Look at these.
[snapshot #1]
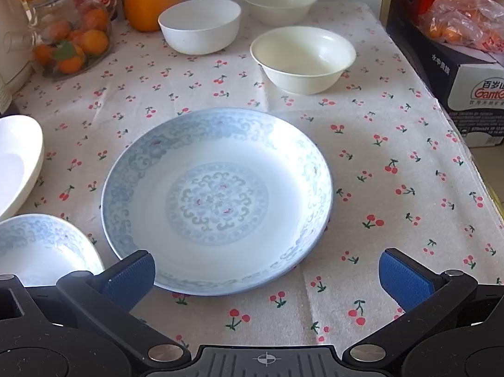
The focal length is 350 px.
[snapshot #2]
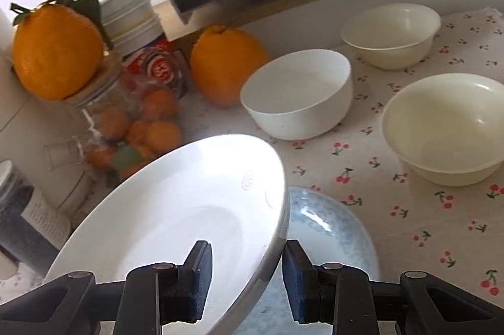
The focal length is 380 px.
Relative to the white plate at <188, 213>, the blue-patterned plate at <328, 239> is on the right in the image.
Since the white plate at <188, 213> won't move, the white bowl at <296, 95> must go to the left in the image to meet it.
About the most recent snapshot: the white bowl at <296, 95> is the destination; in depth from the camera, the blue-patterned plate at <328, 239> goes farther
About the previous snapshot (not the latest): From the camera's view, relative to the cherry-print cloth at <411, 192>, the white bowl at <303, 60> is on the left.
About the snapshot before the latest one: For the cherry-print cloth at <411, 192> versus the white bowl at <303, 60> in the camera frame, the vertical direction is down.
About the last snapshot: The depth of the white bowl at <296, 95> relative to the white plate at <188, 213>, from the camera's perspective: farther.
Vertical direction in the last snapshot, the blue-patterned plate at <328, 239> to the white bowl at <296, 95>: up.
